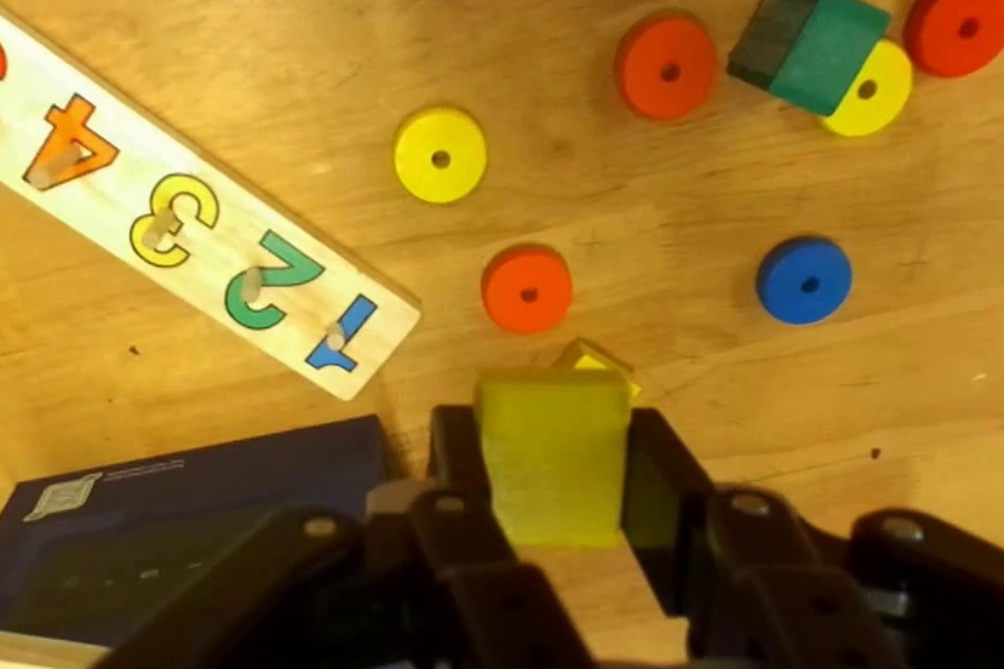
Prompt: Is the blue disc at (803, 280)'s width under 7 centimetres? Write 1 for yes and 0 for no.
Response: 1

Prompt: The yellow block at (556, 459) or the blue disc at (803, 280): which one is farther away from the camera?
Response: the blue disc

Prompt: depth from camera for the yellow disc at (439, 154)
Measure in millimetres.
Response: 350 millimetres

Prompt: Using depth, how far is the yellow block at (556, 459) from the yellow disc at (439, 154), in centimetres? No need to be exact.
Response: 21 centimetres

